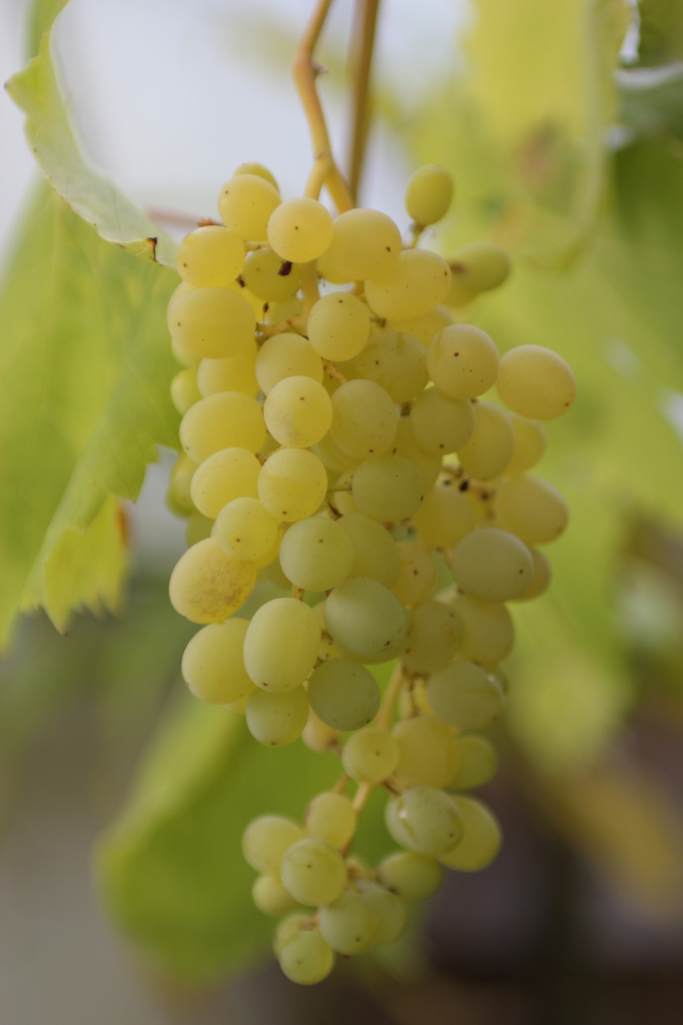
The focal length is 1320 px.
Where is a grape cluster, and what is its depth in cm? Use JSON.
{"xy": [353, 533], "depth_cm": 26.6}
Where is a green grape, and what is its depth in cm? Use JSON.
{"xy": [281, 644], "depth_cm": 25.6}
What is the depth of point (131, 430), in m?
0.299
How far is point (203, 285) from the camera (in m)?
0.272
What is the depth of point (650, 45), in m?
0.355
